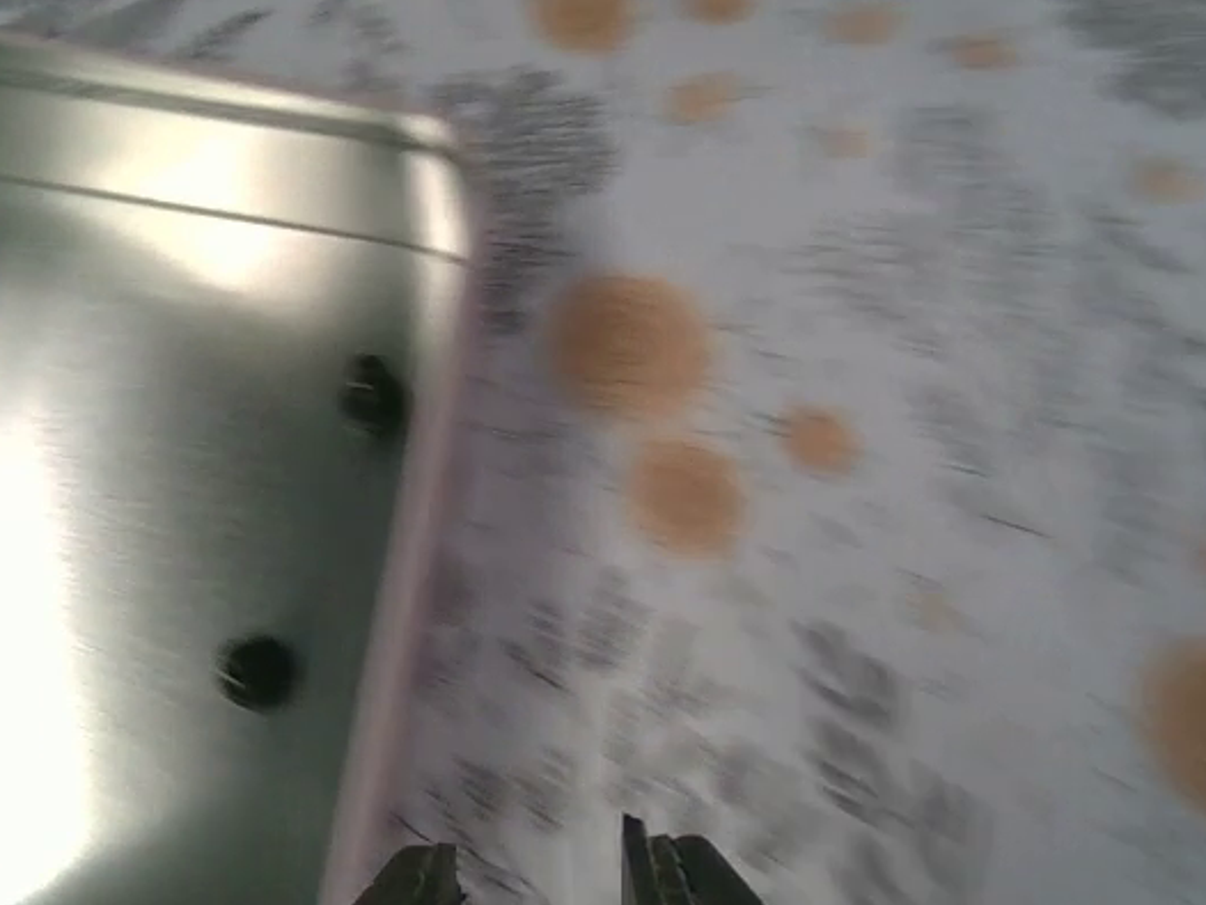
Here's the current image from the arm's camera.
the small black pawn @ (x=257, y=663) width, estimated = 17 millimetres.
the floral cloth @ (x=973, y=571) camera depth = 239 millimetres.
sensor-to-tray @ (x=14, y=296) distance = 239 millimetres.
